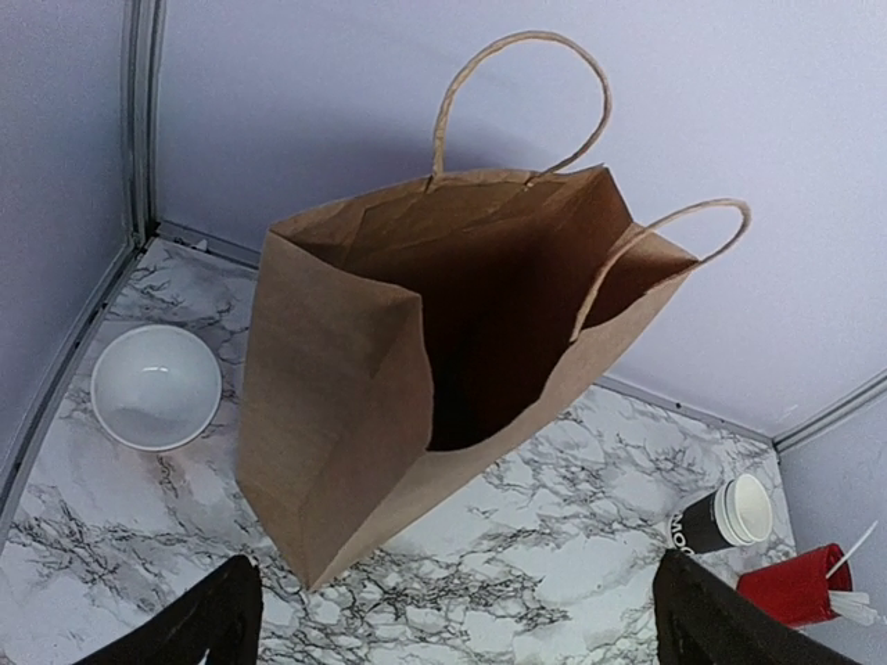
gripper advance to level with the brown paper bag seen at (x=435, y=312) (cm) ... 27
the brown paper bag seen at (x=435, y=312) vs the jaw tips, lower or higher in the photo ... higher
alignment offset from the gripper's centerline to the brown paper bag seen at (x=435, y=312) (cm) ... left: 1, down: 4
